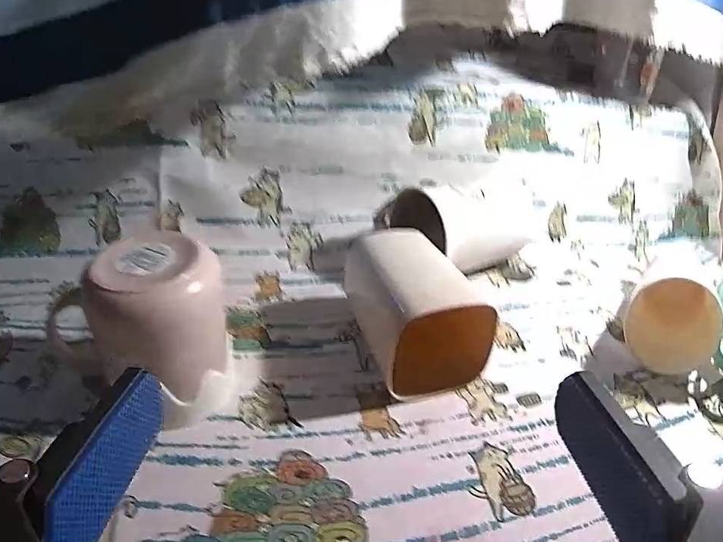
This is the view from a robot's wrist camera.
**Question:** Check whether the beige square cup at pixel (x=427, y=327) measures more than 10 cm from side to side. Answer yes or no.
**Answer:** no

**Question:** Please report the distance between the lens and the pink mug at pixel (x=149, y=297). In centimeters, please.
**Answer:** 21

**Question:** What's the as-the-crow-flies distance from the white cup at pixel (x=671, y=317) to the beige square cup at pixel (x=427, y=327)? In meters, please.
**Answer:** 0.18

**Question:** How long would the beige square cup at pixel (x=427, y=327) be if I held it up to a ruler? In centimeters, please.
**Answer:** 12

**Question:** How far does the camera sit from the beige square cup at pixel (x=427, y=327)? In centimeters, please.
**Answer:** 25

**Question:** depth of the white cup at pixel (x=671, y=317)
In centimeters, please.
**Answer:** 27

